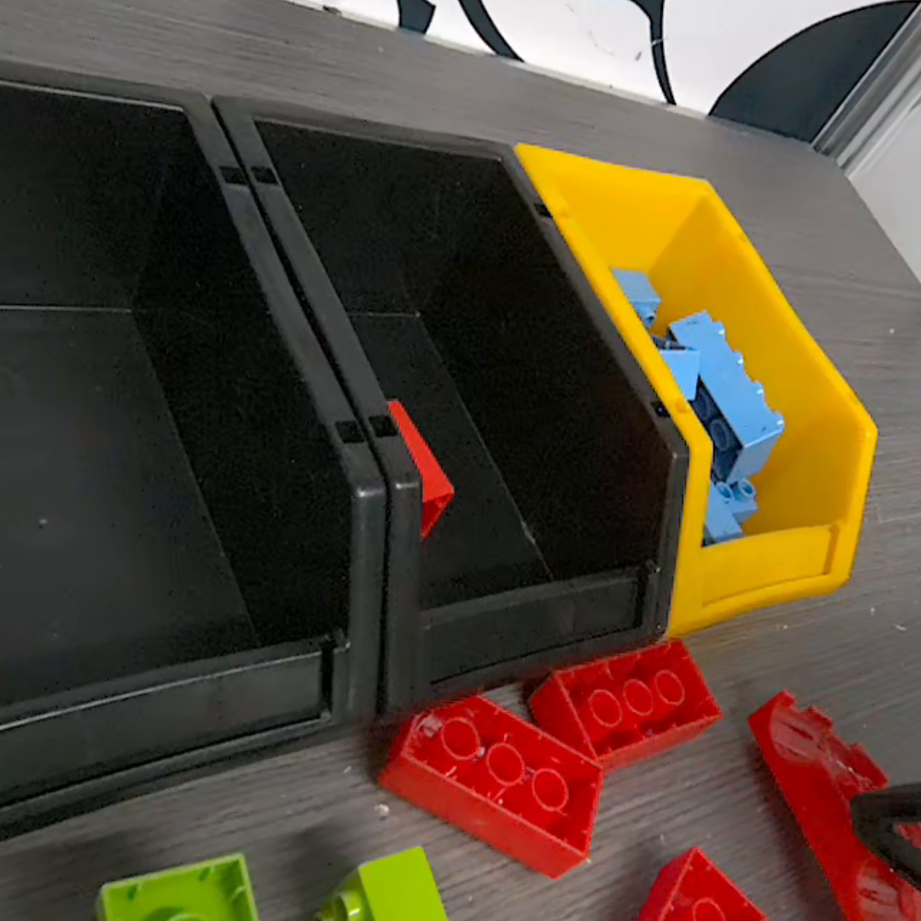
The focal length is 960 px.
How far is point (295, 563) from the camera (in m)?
0.26
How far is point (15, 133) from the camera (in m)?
0.28
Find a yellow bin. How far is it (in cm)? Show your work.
Location: (655, 221)
Endpoints: (660, 174), (795, 599)
Apparent span = √((795 − 660)² + (599 − 174)²) = 446 px
Real span ≈ 19.0 cm
Depth = focal length × real span ÷ apparent span = 960 × 19.0 ÷ 446 = 40.9 cm
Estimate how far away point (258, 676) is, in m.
0.24
